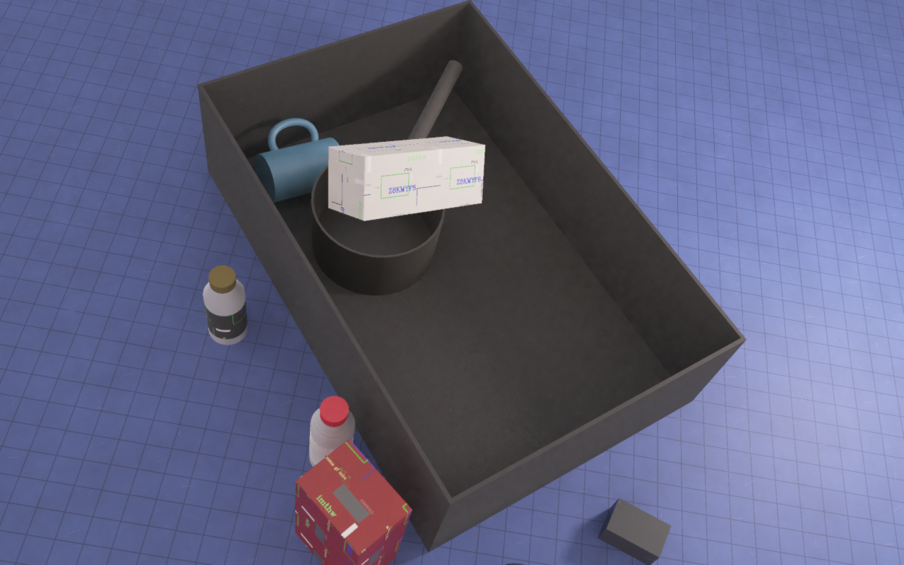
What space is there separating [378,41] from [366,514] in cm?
65.4

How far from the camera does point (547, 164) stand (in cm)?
126.2

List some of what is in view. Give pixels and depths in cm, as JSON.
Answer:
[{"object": "block", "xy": [634, 532], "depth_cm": 104.8}]

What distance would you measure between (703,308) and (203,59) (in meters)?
0.81

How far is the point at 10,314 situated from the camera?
111.5 cm

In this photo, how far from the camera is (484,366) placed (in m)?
1.17

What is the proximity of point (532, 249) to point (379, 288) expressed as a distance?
23.0 centimetres

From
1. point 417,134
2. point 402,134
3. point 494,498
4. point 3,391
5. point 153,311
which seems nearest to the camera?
point 494,498

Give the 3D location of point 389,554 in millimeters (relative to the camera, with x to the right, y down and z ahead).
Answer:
(-67, 291, 984)

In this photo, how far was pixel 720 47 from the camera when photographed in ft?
5.12

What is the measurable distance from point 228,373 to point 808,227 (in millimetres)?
867

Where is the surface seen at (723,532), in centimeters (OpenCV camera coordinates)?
(32.5, 30.0, 110.2)

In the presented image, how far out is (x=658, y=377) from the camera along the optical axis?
1.20 meters

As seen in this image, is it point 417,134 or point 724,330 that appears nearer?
point 724,330

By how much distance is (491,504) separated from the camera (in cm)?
101.2

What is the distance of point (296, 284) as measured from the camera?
1086mm

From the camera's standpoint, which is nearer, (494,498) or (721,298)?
(494,498)

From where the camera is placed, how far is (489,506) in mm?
1012
